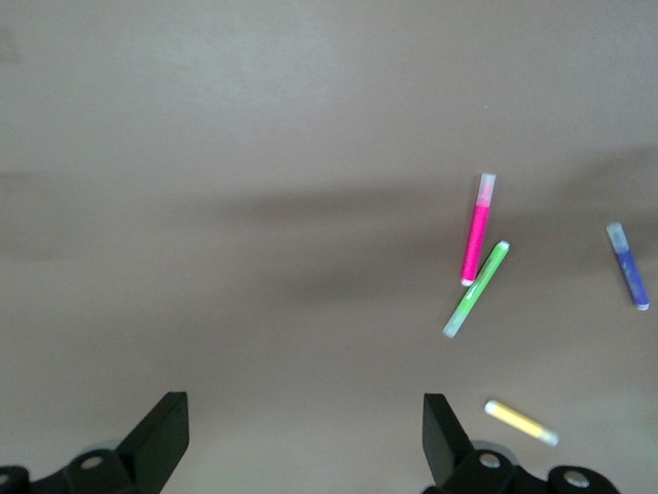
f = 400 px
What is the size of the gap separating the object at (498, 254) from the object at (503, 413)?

5 inches.

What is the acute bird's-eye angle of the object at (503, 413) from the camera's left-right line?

33°.

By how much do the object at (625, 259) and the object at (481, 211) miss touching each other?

6 inches.

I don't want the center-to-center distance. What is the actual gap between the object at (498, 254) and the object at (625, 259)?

5 inches.

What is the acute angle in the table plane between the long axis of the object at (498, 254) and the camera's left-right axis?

66°.

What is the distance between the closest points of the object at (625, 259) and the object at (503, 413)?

8 inches.

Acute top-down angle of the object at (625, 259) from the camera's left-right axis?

60°.

